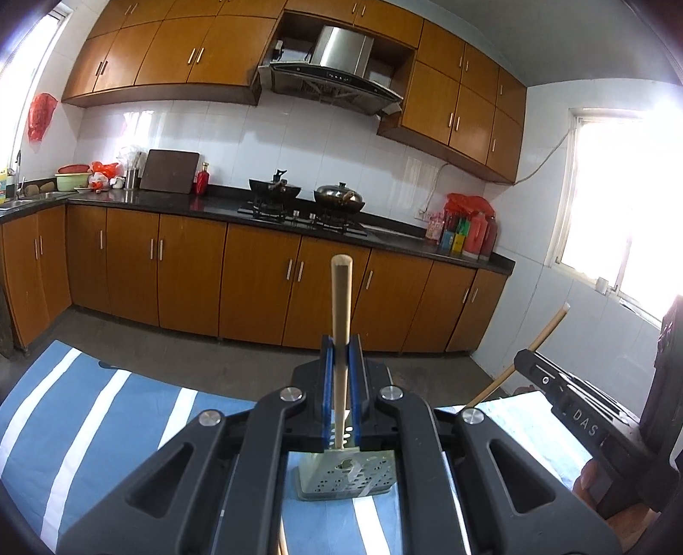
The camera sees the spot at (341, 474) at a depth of 22 cm.
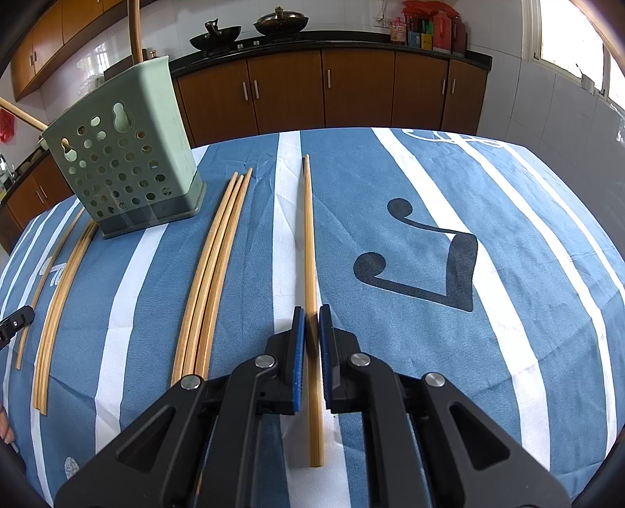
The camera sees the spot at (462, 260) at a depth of 15 cm.
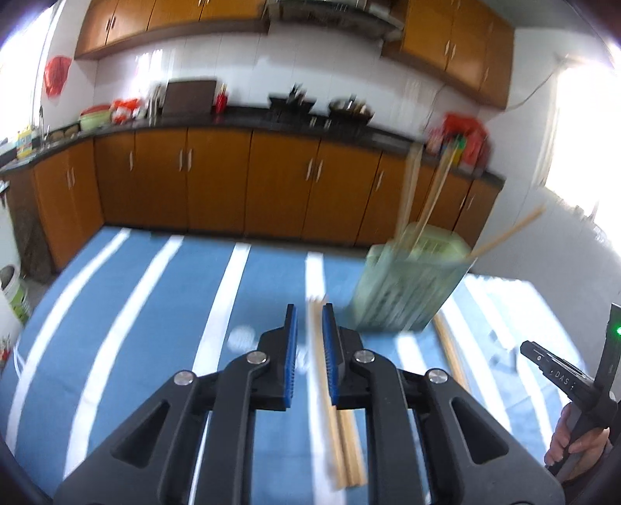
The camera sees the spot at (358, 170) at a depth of 136 cm.
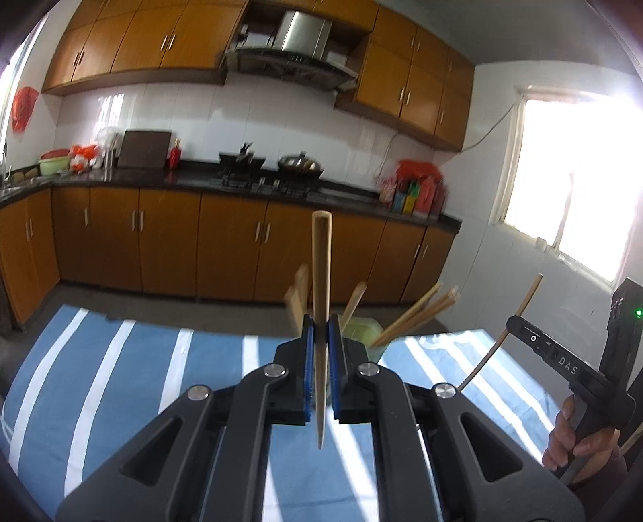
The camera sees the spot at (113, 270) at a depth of 117 cm.
